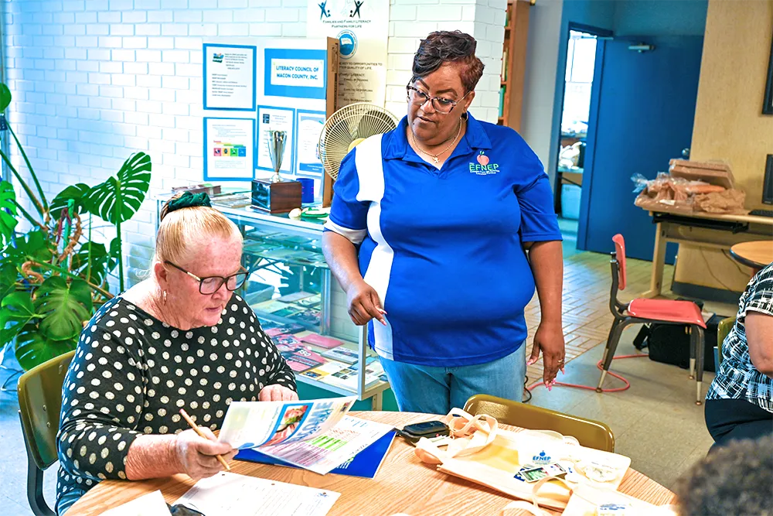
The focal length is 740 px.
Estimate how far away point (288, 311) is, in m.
3.865
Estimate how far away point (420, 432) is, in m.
1.821
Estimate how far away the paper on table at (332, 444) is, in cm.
176.1
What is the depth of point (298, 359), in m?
3.723
